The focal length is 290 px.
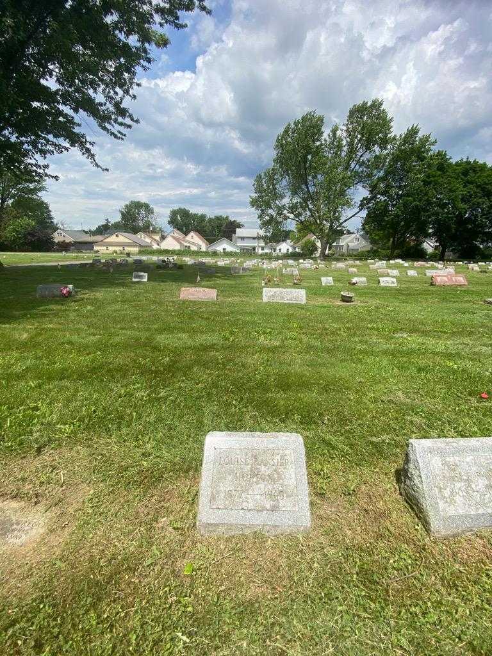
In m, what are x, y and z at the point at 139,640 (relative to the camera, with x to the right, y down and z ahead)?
(-0.64, 1.89, 1.76)

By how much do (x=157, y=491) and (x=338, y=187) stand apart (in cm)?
4542

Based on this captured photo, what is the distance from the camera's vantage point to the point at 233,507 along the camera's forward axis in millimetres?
2412

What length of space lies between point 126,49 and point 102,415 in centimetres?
1922

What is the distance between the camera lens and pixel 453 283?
53.9ft

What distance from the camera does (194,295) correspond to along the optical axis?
11.3 metres

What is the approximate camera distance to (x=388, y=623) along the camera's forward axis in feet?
6.13

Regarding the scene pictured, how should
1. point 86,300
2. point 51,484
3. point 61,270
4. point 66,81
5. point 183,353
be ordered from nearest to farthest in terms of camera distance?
point 51,484, point 183,353, point 86,300, point 66,81, point 61,270

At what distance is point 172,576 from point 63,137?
21347mm

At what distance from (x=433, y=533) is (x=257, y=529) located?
1469 millimetres

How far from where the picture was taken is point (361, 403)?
4199 mm

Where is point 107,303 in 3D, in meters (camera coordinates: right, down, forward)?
(-4.93, -0.88, 10.34)

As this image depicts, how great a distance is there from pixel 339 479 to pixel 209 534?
1.39 m

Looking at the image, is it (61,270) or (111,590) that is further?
(61,270)

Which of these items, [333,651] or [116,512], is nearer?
[333,651]

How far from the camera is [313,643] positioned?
69.1 inches

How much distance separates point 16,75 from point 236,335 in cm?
1710

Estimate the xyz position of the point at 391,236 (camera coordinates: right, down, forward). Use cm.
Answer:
(2728, -1716, 5472)

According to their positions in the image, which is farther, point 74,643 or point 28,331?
point 28,331

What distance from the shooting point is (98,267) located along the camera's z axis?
2275cm

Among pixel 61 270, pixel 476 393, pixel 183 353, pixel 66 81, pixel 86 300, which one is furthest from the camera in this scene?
pixel 61 270

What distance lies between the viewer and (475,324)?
8.18 metres

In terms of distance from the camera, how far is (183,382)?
473 centimetres
